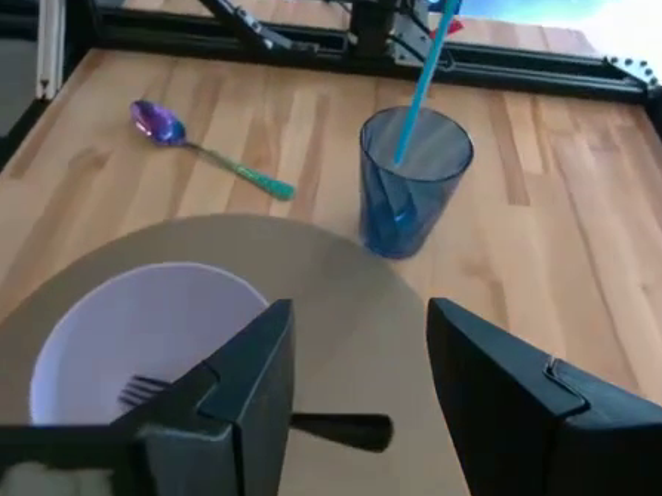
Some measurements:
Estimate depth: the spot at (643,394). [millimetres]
About 381 mm.
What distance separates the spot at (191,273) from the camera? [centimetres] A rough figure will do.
About 33 cm.
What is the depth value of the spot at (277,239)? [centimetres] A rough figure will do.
About 45 cm.
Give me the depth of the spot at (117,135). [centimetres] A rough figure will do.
About 52 cm.
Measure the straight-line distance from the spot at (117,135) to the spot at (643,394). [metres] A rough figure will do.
About 0.55 m.
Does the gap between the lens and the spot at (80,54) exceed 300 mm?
Yes.
